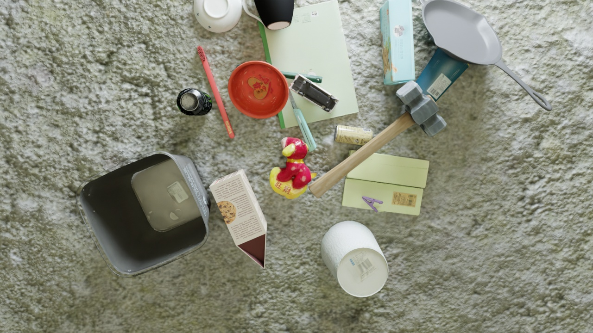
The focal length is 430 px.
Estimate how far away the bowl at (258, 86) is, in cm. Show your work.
Edge pixels: (228, 90), (289, 90)
Physical size ≈ 13.1 cm
Apparent size = 289 - 228 = 61 px
Distance from the camera = focal length × physical size / apparent size = 430 × 13.1 / 61 = 92.3 cm
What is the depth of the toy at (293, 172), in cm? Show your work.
Edge pixels: (292, 137), (292, 199)
Physical size ≈ 13.7 cm
Apparent size = 199 - 137 = 62 px
Distance from the camera = focal length × physical size / apparent size = 430 × 13.7 / 62 = 95.0 cm
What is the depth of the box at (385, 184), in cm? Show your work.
Edge pixels: (345, 177), (423, 189)
Physical size ≈ 18.0 cm
Apparent size = √((423 - 345)² + (189 - 177)²) = 79 px
Distance from the camera = focal length × physical size / apparent size = 430 × 18.0 / 79 = 98.0 cm
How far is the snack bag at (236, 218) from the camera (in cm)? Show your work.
Edge pixels: (224, 176), (263, 267)
Physical size ≈ 21.8 cm
Apparent size = √((263 - 224)² + (267 - 176)²) = 99 px
Distance from the camera = focal length × physical size / apparent size = 430 × 21.8 / 99 = 94.7 cm
